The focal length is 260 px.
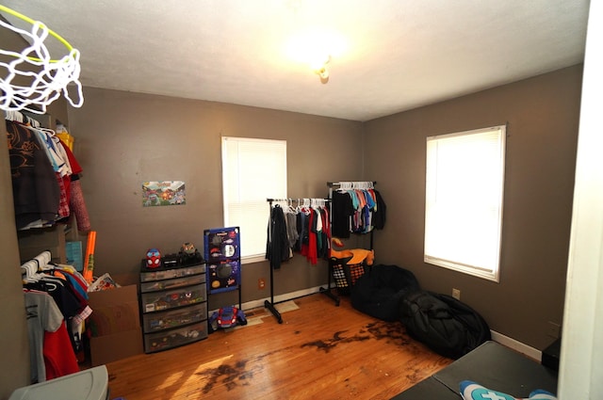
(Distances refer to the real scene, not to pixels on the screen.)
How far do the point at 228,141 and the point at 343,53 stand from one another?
1.79 metres

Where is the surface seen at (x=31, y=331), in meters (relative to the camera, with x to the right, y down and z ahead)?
(-1.52, 0.74, 1.47)

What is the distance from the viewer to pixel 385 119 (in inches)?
151

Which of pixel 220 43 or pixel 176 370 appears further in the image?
pixel 176 370

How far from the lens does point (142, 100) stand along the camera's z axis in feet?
9.00

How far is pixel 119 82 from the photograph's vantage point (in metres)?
2.45

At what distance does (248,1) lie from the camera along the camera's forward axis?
1364 millimetres

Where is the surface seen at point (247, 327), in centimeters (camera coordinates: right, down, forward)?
(-62, 147, 301)

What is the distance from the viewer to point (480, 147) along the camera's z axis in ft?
9.14

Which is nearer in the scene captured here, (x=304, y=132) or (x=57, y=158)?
(x=57, y=158)

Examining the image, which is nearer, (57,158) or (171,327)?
(57,158)

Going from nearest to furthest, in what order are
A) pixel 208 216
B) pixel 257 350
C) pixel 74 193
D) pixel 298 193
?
1. pixel 74 193
2. pixel 257 350
3. pixel 208 216
4. pixel 298 193

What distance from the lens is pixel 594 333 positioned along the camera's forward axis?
1.40 feet

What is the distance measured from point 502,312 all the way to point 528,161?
5.05 ft

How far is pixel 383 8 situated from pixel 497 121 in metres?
1.96

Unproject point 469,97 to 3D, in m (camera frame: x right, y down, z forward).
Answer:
(1.83, -1.12, 2.84)

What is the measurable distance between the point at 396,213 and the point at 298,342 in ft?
7.04

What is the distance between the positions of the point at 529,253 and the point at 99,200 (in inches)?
166

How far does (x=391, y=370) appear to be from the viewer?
230cm

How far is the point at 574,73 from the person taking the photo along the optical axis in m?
2.13

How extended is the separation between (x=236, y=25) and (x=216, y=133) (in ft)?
5.54

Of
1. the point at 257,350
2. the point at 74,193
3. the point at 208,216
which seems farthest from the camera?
the point at 208,216

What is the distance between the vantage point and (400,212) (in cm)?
366
